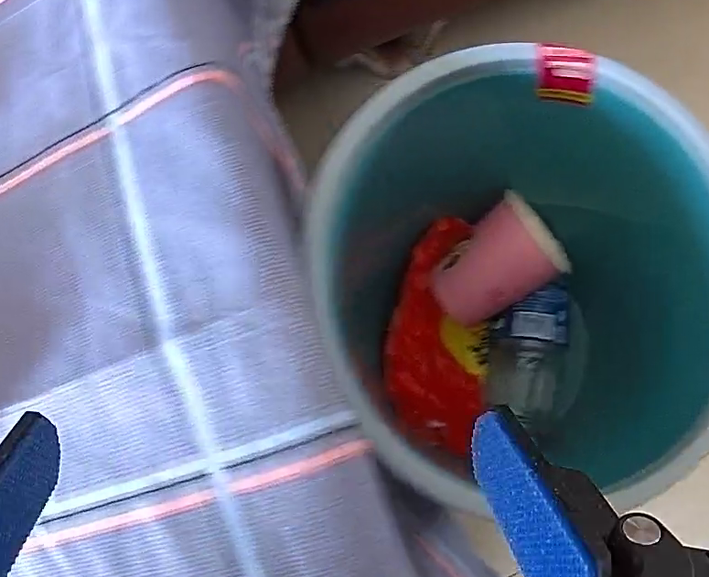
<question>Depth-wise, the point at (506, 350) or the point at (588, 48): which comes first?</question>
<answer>point at (506, 350)</answer>
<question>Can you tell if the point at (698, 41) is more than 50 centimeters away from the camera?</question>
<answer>yes</answer>
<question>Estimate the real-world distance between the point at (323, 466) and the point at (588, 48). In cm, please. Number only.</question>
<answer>79</answer>
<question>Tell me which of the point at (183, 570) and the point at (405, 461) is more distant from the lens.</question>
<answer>point at (405, 461)</answer>
